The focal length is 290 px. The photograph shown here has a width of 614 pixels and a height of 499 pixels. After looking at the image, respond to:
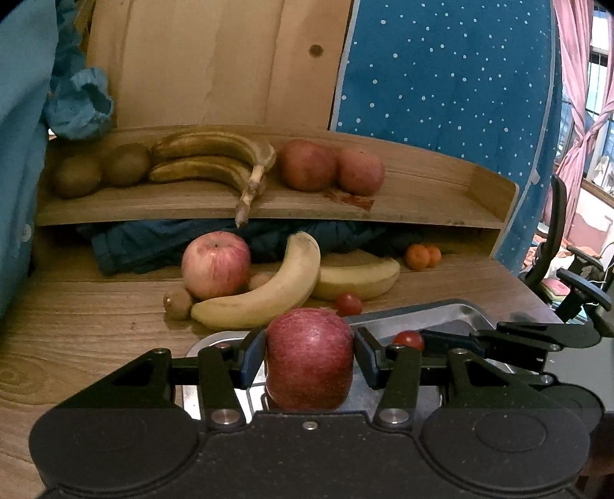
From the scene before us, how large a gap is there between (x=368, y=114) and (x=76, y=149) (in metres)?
0.394

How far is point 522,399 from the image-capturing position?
0.181 ft

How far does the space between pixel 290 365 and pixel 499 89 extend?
0.538 meters

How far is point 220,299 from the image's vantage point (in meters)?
0.217

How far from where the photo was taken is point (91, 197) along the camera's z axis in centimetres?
24.8

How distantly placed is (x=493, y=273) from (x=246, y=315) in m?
0.373

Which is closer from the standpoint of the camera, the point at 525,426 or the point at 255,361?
the point at 525,426

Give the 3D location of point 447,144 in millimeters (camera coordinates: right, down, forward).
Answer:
(238, -207, 426)

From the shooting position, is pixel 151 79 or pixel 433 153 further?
pixel 433 153

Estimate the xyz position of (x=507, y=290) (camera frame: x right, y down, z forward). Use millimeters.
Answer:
(286, 37, 343)

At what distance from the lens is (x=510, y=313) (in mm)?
297

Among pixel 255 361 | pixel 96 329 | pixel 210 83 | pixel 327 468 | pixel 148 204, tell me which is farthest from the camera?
pixel 210 83

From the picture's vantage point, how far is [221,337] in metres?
0.202

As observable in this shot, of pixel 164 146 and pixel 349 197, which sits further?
pixel 349 197

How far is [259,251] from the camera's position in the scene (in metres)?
0.300

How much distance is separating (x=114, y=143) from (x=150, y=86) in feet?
0.285

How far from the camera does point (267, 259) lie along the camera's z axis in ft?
1.016

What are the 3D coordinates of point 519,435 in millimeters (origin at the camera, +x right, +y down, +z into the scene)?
(47, 39, 43)

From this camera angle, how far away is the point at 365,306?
27.8 centimetres

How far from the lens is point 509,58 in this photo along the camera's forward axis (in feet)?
1.008

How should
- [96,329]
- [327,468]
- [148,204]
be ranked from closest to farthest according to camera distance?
[327,468] → [96,329] → [148,204]

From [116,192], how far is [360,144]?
1.049 ft

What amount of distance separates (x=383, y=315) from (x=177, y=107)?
0.344m
